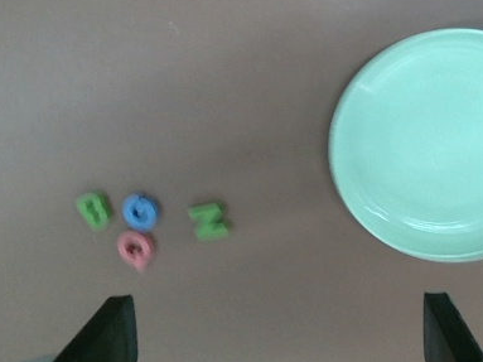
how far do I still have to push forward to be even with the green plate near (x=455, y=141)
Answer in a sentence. The green plate lies ahead of the gripper tips, along the gripper axis, by 10.0 in.
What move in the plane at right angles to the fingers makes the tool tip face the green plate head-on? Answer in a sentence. In the wrist camera view, aligning the jaws with the green plate takes a move of 5.4 in to the right and 0.6 in up.
